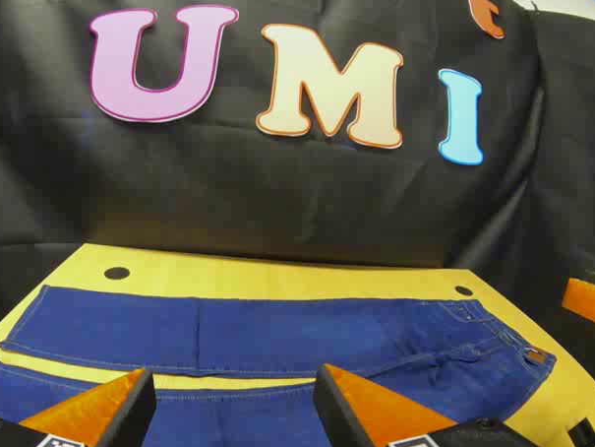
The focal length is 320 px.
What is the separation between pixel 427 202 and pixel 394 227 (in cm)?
11.0

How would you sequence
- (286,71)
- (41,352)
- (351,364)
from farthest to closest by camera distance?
(286,71) > (351,364) > (41,352)

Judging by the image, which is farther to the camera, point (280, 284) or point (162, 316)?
point (280, 284)

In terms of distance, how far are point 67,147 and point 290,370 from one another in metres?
0.63

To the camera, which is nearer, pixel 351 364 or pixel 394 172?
pixel 351 364

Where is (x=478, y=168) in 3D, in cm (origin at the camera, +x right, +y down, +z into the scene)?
(48.1, -16.5, 71.9)

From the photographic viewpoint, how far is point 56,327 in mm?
327

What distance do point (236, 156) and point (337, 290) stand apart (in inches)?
14.56

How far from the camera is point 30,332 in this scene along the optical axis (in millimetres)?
296

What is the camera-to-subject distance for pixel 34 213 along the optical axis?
0.53m

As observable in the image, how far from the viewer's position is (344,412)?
9.6 centimetres

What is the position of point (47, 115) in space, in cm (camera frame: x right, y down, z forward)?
(-49.5, -26.9, 46.1)

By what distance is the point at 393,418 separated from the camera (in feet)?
0.29

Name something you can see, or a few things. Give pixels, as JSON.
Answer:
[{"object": "flat dark-blue denim jeans", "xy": [248, 335]}]

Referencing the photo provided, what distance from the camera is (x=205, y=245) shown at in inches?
26.32

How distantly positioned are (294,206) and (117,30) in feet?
1.88

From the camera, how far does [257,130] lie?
59.3 cm

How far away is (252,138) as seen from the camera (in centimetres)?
59.8
